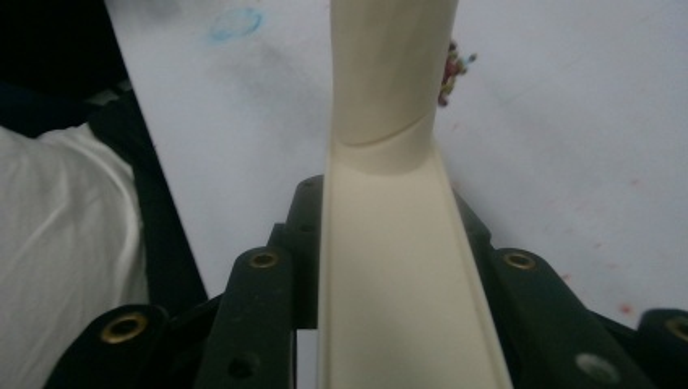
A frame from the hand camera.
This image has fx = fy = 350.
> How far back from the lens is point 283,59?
About 28.8cm.
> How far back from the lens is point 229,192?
About 23.3cm.
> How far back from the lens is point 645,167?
About 19.8cm.
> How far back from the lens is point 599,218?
About 18.8cm.
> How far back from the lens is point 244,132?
About 25.7cm.
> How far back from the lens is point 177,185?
About 24.3cm.
